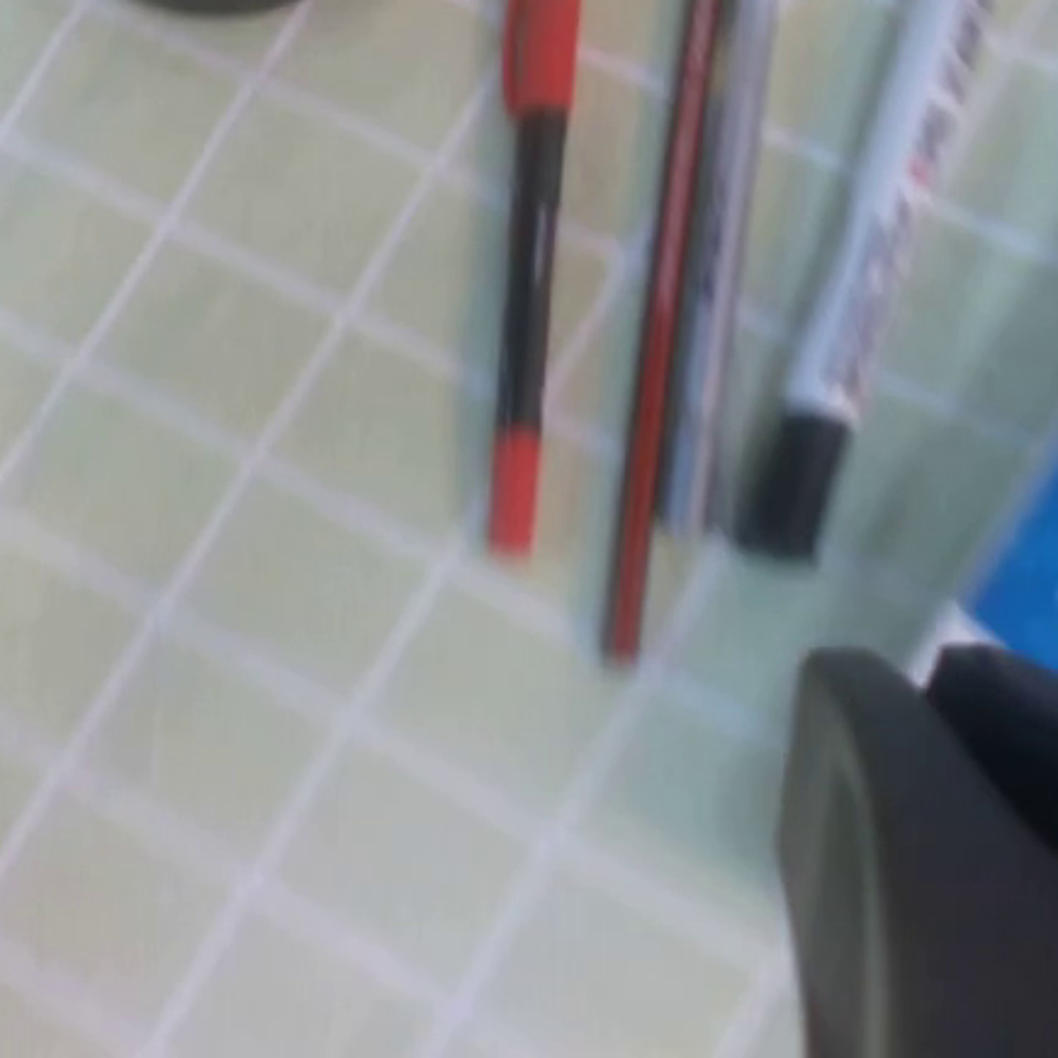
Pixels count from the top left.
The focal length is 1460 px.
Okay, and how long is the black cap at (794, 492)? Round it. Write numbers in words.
three centimetres
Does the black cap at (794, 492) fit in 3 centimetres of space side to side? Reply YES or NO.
YES
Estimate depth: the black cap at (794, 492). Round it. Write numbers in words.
thirty centimetres
